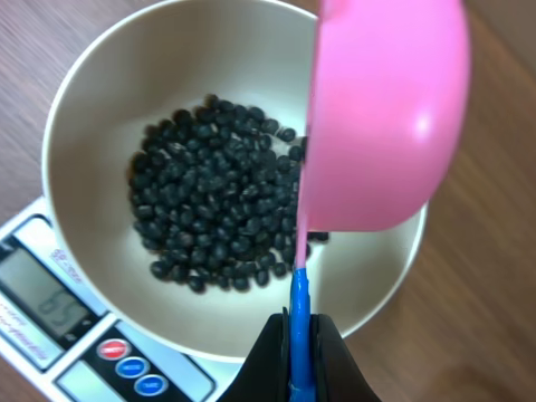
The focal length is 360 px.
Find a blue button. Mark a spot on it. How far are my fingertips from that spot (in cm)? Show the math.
Where the fingertips would meet: at (300, 333), depth: about 9.5 cm
Blue button: at (152, 384), depth: about 20.0 cm
Forward = object depth - fingertip depth = 20.0 - 9.5 = 10.5 cm
Right of the fingertips: about -8.2 cm
Down from the fingertips: about 6.8 cm
Straight-line distance = sqrt(forward^2 + right^2 + down^2) = sqrt(10.5^2 + (-8.2)^2 + 6.8^2) = 15.0 cm
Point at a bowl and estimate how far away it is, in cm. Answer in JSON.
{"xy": [194, 48], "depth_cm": 18.8}
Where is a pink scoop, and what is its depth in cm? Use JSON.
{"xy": [390, 68], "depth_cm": 8.5}
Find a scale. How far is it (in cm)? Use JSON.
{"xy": [22, 299], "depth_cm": 19.2}
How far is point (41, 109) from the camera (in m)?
0.232
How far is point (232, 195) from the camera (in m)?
0.202
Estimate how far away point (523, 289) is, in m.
0.315
